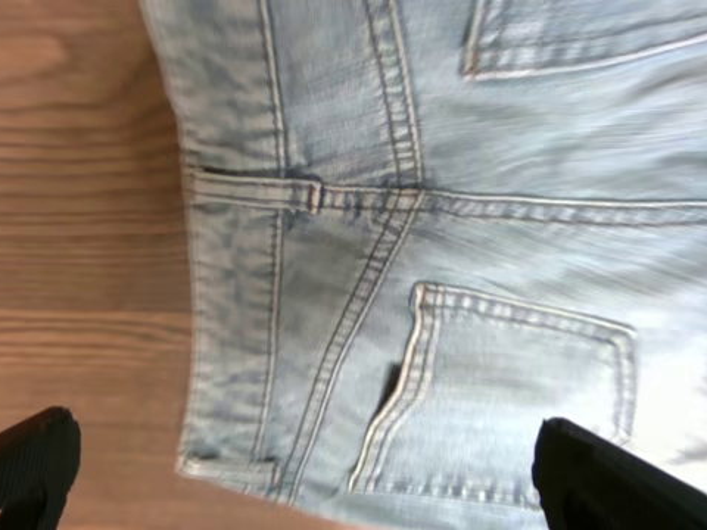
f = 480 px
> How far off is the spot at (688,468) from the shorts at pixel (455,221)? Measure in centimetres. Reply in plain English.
It's about 20.3 centimeters.
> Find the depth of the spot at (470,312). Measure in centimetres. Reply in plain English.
Roughly 23.2 centimeters from the viewpoint.
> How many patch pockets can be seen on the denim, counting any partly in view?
Two
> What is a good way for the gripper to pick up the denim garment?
Pinch the waistband edge and lift.
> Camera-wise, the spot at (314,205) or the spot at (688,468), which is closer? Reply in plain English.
The spot at (314,205), it seems.
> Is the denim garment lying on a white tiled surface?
No, it's on brown wood.
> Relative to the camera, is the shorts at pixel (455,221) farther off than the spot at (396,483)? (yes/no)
no
